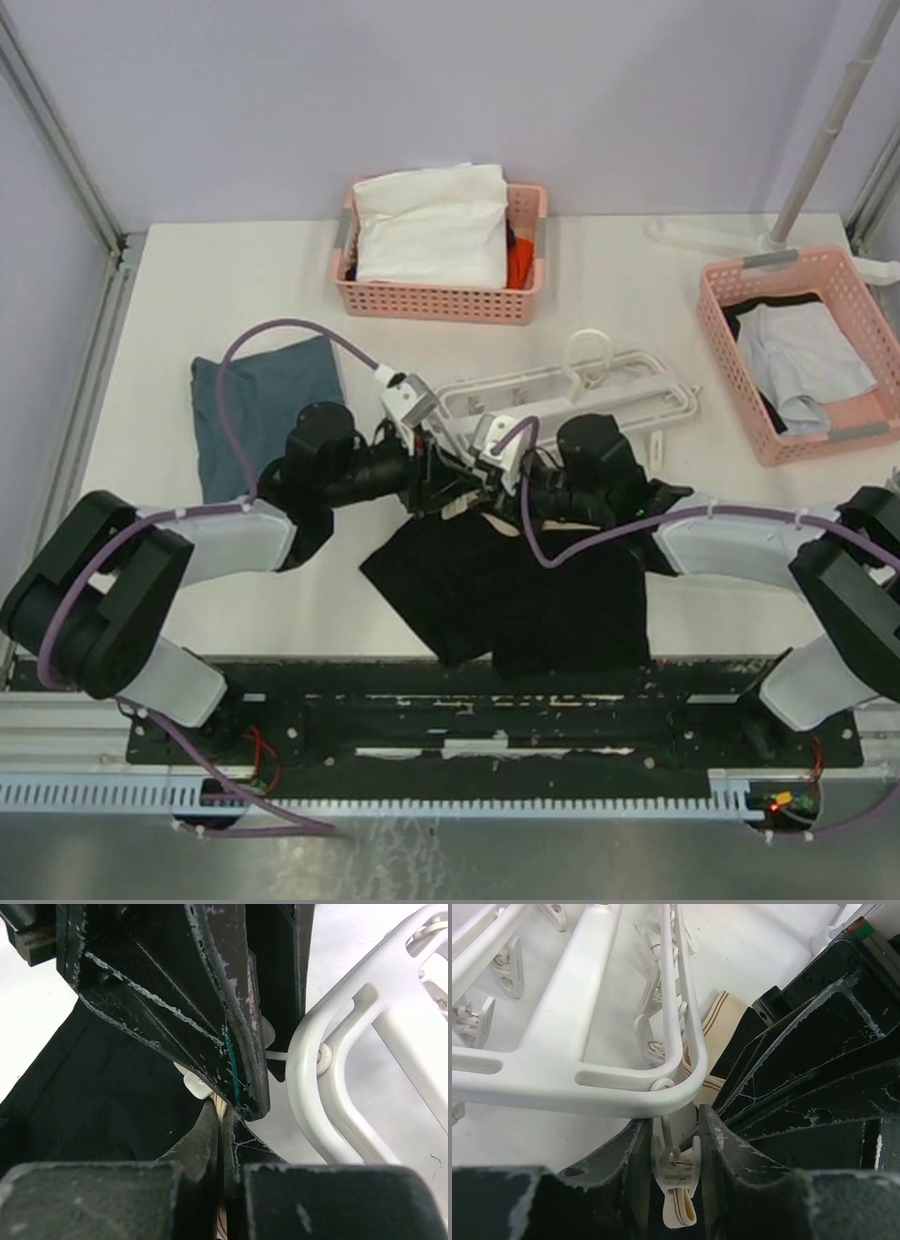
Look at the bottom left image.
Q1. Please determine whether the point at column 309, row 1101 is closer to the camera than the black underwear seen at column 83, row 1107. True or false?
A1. true

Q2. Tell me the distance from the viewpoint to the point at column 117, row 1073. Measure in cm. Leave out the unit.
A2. 22.1

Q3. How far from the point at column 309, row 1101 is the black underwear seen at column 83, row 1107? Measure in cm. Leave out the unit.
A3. 17.2

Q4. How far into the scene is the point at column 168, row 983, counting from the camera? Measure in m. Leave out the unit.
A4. 0.092

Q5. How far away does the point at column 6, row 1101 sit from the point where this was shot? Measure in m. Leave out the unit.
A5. 0.213

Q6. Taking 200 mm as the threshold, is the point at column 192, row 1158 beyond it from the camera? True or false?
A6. false

